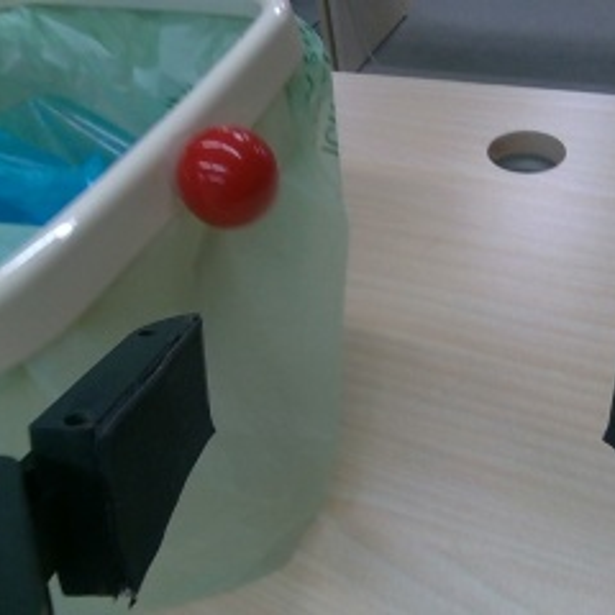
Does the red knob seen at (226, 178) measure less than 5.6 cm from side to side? yes
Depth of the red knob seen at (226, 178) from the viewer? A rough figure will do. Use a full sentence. The red knob seen at (226, 178) lies at roughly 5 in from the camera.
